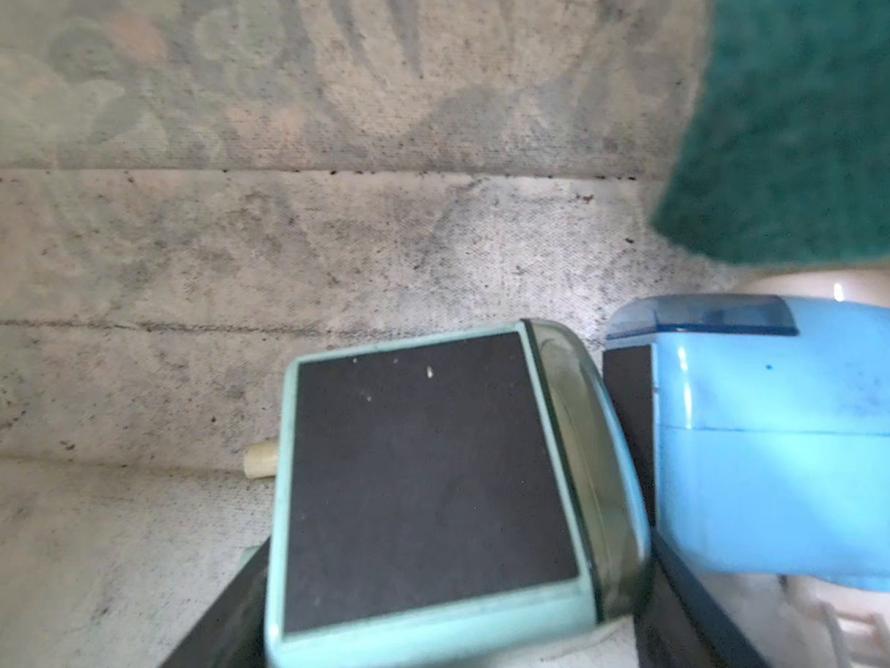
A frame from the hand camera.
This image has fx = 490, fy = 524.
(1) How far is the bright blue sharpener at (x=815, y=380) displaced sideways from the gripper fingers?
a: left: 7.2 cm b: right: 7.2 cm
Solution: b
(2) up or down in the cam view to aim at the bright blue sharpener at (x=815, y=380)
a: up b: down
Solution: a
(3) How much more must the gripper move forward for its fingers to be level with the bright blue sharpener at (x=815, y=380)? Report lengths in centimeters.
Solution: 2.3 cm
